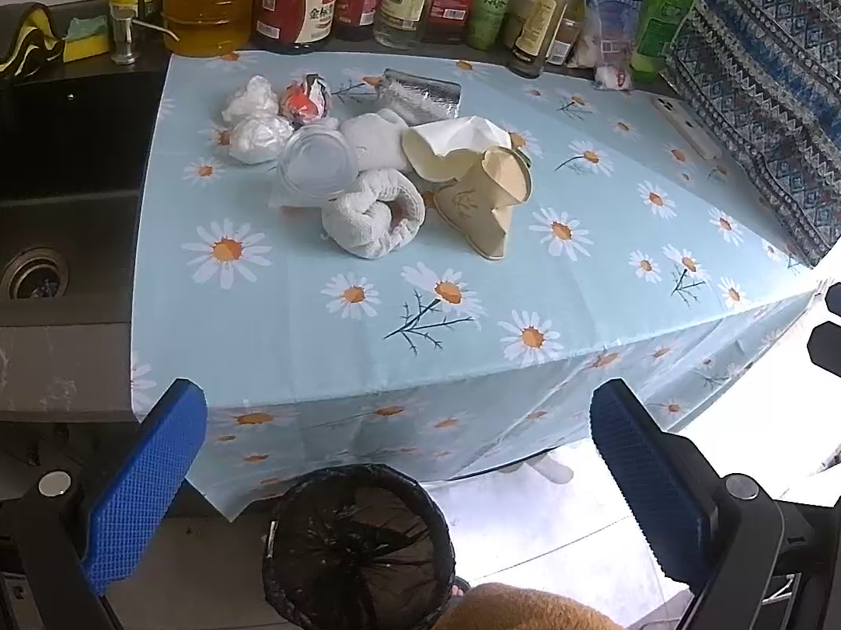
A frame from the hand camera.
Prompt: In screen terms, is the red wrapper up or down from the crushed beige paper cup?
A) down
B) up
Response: B

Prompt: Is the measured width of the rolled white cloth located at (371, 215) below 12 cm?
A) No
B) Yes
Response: B

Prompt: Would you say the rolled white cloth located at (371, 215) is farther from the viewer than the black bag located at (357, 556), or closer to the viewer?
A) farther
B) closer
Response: B

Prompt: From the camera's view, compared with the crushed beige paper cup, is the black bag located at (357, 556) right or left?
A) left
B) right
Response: A

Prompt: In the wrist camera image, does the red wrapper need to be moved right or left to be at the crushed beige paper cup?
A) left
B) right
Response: B

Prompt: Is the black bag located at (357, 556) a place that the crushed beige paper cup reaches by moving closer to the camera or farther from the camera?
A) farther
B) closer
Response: A

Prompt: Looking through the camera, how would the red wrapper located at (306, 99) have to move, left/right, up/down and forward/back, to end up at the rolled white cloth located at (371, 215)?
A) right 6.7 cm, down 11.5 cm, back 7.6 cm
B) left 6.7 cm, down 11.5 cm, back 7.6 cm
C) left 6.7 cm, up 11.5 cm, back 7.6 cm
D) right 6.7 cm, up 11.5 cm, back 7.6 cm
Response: A

